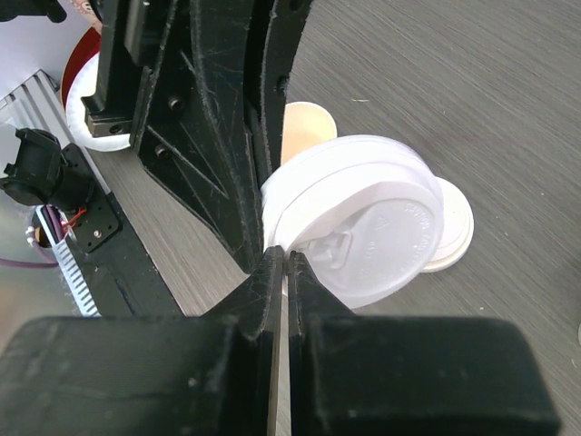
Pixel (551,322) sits 37 centimetres from the camera.
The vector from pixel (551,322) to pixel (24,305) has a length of 70 centimetres.
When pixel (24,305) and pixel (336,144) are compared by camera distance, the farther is pixel (24,305).
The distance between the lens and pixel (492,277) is 40 centimetres.
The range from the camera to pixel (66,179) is 51 centimetres.
